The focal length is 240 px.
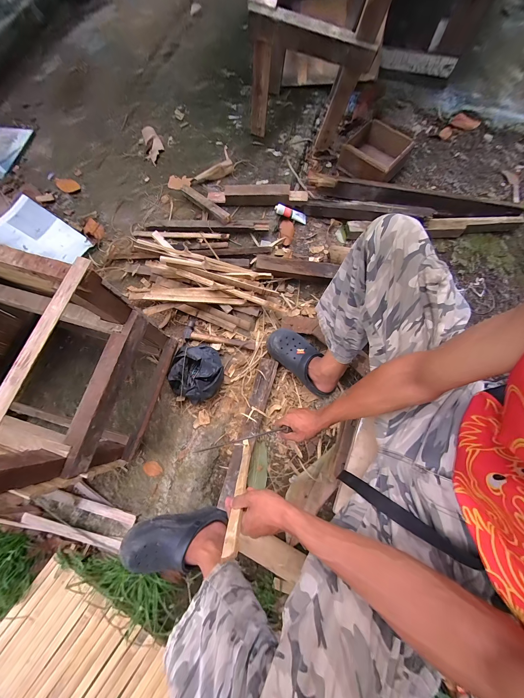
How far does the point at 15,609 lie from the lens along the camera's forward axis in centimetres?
62.1

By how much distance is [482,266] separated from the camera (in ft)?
3.169

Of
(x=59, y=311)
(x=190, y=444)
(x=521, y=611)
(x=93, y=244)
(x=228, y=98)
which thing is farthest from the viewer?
(x=228, y=98)

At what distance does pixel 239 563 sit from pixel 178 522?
0.234 meters

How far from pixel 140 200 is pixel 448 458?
1264 mm

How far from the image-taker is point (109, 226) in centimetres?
95.7

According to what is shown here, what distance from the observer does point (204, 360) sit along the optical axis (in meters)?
0.728

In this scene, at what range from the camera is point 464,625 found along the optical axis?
244 mm

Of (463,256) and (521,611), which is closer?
(521,611)

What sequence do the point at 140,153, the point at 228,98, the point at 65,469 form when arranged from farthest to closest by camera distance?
the point at 228,98, the point at 140,153, the point at 65,469

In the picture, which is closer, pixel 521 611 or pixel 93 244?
pixel 521 611

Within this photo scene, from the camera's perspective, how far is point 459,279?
3.100ft

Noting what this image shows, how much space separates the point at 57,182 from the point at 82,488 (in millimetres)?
1213

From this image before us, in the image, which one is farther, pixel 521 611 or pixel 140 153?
pixel 140 153

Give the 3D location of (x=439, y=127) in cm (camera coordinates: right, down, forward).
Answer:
(92.2, -114.7, 124.0)

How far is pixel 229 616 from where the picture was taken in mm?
394

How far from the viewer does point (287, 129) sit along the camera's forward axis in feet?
3.534

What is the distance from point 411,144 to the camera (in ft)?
3.426

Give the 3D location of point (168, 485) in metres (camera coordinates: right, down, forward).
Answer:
(-0.276, 0.402, 0.706)

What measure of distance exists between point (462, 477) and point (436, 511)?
0.076m

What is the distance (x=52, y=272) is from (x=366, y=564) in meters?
0.626

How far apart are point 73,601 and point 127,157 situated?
1.547 meters

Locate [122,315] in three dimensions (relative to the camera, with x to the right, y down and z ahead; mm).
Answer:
(-307, -72, 525)
